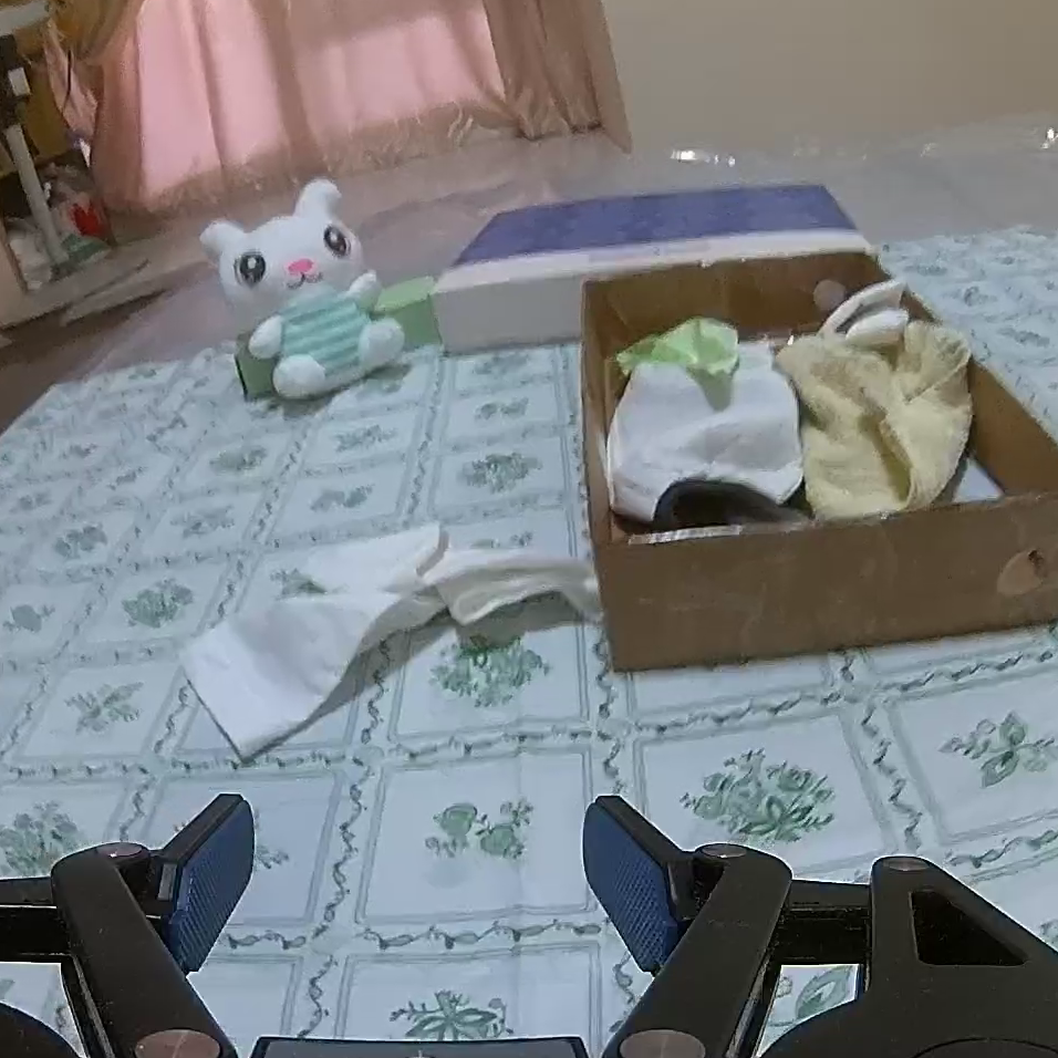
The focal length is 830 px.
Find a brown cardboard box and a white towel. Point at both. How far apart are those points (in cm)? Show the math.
Brown cardboard box: at (725, 594), depth ≈ 30.5 cm
White towel: at (263, 675), depth ≈ 38.3 cm
Gap in the image plane ≈ 19.4 cm
Depth gap = 38.3 - 30.5 = 7.8 cm
Straight-line distance = √(gap in the image plane² + depth gap²) = √(19.4² + 7.8²) = 20.9 cm
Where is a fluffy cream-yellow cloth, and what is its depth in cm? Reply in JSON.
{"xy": [884, 400], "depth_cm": 35.3}
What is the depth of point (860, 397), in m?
0.364
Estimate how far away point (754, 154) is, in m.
1.097
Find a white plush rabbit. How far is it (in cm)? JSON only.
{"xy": [294, 275], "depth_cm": 61.6}
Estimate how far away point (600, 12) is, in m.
1.151
